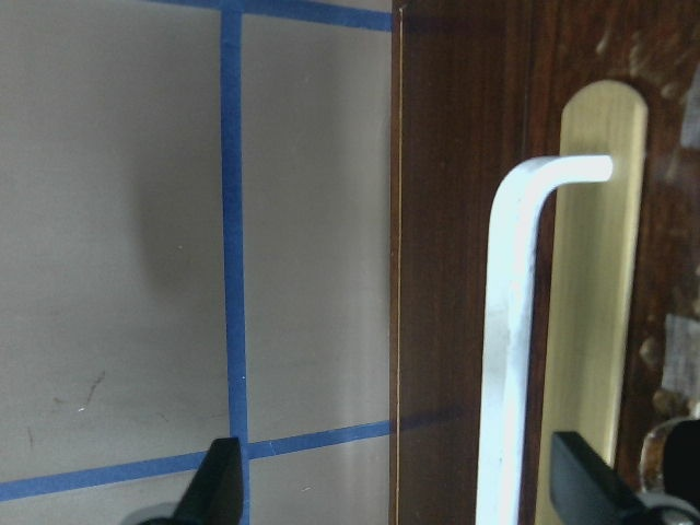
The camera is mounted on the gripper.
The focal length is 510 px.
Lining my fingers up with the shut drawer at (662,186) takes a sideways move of 0.067 m to the right.
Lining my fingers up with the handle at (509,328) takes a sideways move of 0.032 m to the right.
